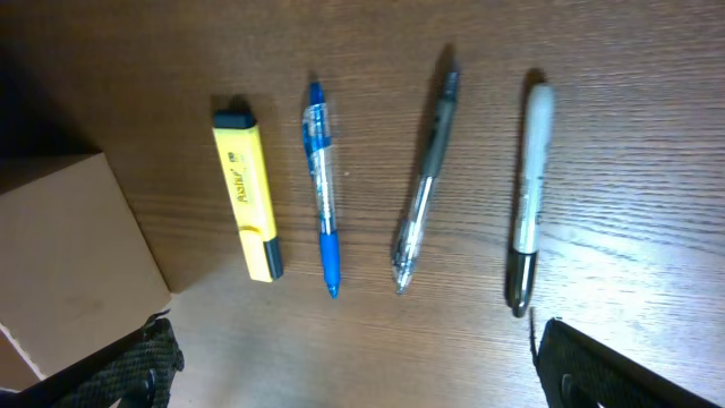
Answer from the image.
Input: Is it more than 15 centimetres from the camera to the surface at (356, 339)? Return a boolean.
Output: True
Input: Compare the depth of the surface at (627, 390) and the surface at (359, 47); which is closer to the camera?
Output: The surface at (627, 390)
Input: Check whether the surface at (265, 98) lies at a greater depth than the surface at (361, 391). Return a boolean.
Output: False
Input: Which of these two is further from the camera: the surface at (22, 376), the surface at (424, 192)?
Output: The surface at (22, 376)
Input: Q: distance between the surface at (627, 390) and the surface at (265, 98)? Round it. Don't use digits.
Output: Nineteen centimetres
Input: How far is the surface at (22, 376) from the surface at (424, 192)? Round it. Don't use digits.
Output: Thirty centimetres
